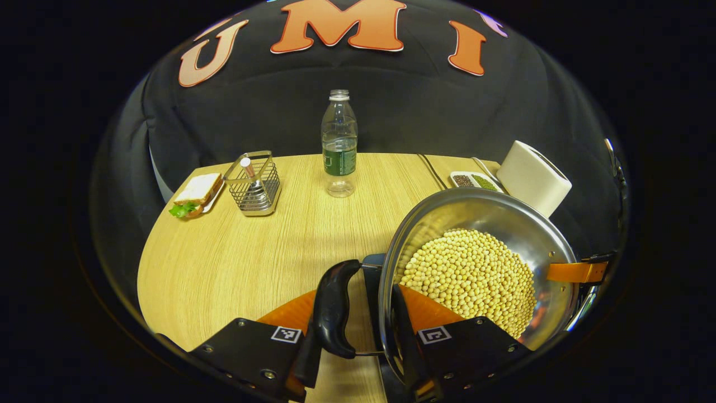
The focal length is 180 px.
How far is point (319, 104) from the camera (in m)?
0.444
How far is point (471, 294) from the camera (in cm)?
14.2
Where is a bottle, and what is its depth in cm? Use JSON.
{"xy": [339, 126], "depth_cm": 26.3}
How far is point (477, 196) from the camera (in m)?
0.180
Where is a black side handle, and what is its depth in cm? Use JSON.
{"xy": [331, 307], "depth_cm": 9.4}
